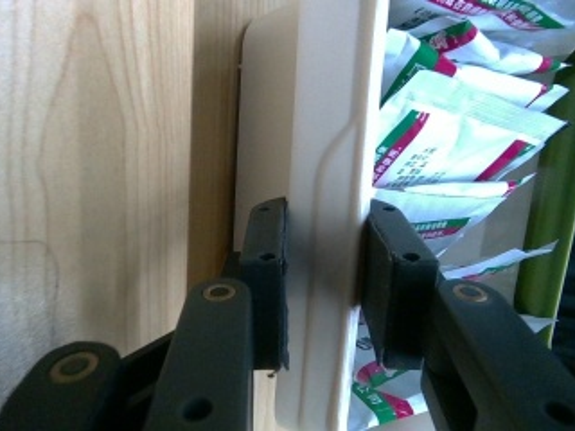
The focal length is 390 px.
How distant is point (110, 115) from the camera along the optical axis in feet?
0.286

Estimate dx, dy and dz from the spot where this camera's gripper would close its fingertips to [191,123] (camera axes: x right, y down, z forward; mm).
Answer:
(-36, -34, 3)

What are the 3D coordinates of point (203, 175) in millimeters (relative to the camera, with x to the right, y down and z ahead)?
(-27, -13, 126)

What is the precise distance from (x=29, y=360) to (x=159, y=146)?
57 millimetres

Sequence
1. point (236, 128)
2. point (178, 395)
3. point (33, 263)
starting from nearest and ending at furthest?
point (178, 395), point (33, 263), point (236, 128)

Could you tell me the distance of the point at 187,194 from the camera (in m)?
0.119

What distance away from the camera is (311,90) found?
8.5 cm

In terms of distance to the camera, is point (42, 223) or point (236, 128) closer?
point (42, 223)

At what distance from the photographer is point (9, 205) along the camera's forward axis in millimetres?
69

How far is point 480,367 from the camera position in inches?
2.12

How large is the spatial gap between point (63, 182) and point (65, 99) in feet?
0.054

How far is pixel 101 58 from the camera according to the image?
8.3 centimetres

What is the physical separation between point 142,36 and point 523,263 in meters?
0.188

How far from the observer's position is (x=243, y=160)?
127 mm

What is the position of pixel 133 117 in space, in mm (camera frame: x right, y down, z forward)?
(-37, -24, 94)

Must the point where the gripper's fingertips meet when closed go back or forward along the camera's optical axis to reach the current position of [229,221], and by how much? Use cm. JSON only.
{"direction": "forward", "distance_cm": 2.5}

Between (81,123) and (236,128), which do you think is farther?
(236,128)

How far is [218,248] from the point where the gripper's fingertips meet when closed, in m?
0.036

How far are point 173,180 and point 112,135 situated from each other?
0.025 metres

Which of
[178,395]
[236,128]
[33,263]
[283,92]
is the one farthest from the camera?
[236,128]

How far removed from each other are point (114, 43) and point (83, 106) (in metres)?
0.017

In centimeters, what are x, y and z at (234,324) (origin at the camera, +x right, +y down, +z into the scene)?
(-0.8, 1.7, 6.3)

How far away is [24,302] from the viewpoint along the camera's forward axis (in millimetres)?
74

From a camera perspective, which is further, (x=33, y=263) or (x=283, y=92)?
(x=283, y=92)

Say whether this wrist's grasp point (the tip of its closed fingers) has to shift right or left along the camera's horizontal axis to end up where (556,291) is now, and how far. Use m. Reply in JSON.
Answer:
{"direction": "right", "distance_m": 0.118}

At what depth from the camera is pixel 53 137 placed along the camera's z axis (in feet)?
0.245

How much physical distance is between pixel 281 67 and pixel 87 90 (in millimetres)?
46
